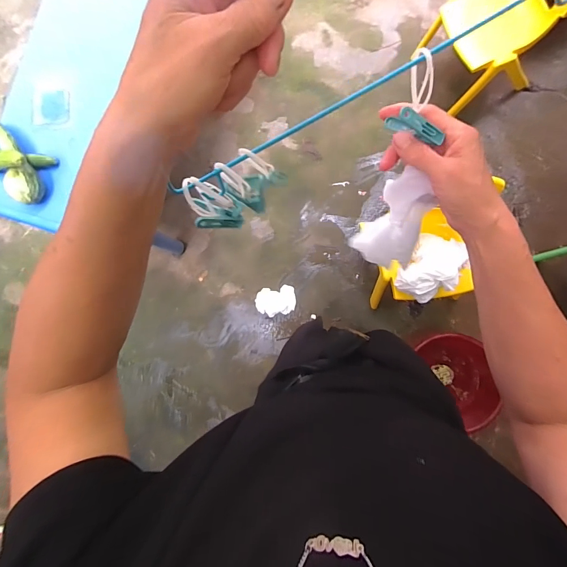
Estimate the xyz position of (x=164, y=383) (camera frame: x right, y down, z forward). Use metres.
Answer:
(-0.478, 0.403, 1.365)

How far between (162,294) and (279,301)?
0.484m

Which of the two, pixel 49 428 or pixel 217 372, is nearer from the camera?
pixel 49 428

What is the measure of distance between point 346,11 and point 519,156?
0.906 m

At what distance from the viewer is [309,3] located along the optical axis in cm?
135.7

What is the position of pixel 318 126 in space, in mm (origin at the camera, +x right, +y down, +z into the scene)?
(144, -637, 1381)

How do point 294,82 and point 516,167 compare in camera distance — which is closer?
point 516,167

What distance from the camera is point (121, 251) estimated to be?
241mm

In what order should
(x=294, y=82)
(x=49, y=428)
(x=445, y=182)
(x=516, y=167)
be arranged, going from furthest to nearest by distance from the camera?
(x=294, y=82) > (x=516, y=167) > (x=445, y=182) > (x=49, y=428)

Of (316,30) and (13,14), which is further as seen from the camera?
(13,14)

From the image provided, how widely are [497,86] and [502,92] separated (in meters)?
0.033

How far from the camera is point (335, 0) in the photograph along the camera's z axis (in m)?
1.377

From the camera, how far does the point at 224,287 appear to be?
1407mm

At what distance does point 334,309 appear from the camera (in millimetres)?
1372

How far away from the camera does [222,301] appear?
4.574 ft

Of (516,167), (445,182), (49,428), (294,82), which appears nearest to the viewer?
(49,428)

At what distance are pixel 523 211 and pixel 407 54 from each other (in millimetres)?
784

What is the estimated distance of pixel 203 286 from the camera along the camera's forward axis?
1.407 m

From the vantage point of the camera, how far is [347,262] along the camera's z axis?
137.0 cm

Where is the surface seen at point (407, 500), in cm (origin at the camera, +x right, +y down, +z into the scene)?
(12.4, 21.8, 34.1)

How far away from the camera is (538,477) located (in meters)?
0.292

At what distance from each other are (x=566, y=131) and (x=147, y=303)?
5.744ft

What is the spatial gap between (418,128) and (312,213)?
1.094 m
